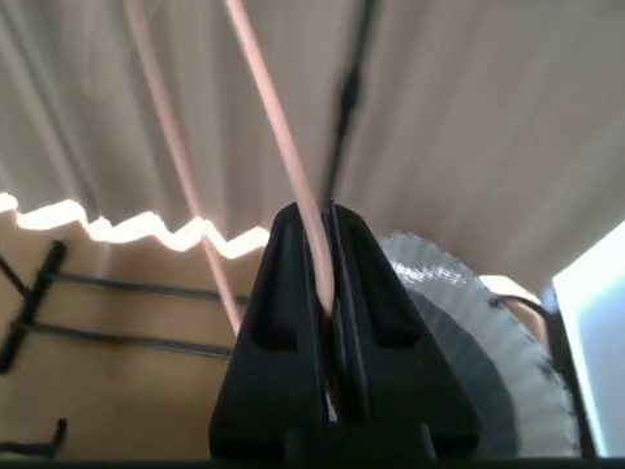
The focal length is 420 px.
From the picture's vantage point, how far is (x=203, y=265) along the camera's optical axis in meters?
1.18

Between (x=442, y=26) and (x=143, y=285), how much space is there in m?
0.93

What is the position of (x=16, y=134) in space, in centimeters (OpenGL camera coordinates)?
(-68.0, 22.9, -92.7)

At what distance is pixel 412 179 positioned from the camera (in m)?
1.08

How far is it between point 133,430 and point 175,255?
0.46m

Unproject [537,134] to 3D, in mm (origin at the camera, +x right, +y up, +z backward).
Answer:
(457, 203, -890)

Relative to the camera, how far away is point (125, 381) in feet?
3.26

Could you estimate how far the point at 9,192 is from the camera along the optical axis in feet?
3.60

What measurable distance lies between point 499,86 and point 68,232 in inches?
45.01

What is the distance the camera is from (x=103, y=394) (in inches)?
38.24

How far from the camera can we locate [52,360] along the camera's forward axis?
3.260ft

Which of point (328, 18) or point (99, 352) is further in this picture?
point (99, 352)

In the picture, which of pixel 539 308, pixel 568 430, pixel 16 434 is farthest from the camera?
pixel 539 308

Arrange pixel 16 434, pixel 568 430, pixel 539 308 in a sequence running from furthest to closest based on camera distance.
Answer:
pixel 539 308 > pixel 16 434 > pixel 568 430

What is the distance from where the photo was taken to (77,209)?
1157 mm

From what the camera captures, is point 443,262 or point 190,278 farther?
point 190,278

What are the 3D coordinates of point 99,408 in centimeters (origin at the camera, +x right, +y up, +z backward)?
(-49.7, -40.7, -95.5)

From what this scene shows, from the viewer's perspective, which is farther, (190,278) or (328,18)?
(190,278)

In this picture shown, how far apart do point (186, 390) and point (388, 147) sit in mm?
753

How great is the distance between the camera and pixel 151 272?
1.15m

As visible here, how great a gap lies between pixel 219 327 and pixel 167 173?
0.42 meters

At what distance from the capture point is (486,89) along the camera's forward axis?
2.758 ft

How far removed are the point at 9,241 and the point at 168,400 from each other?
2.120 feet
